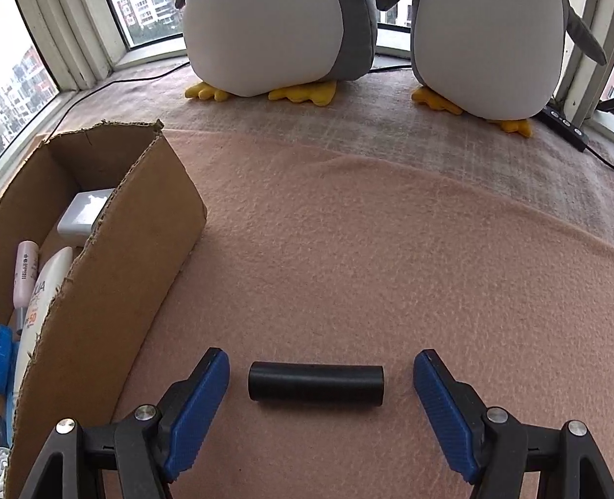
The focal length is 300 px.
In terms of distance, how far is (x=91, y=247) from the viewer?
8.7cm

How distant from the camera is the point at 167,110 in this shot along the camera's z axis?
263 mm

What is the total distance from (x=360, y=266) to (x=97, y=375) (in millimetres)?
131

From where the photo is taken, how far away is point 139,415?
6.6 centimetres

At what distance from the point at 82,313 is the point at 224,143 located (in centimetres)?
15.6

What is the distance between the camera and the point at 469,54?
15.6 cm

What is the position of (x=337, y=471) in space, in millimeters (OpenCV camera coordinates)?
(11, 87, 96)

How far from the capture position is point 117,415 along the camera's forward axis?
0.372 feet

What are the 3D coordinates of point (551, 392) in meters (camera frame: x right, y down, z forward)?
(0.115, 0.065, 0.095)

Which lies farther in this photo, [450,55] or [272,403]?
[450,55]

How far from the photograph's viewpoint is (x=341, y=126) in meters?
0.206

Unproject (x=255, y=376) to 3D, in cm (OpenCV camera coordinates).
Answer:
(-2.0, 4.8, 10.7)

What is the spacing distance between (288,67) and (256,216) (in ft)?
0.434

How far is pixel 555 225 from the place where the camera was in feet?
0.454

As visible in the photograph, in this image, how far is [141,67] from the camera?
37.4 centimetres

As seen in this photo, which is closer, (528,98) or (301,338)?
(301,338)

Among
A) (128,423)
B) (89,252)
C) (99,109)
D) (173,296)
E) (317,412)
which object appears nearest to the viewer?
(128,423)

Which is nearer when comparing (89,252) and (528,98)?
(89,252)

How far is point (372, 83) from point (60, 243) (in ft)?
0.960

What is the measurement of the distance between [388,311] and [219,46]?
0.235 meters

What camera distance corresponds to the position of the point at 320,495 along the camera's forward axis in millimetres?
91

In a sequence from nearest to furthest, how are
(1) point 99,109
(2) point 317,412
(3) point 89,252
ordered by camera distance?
(3) point 89,252
(2) point 317,412
(1) point 99,109

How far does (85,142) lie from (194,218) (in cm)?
10.4
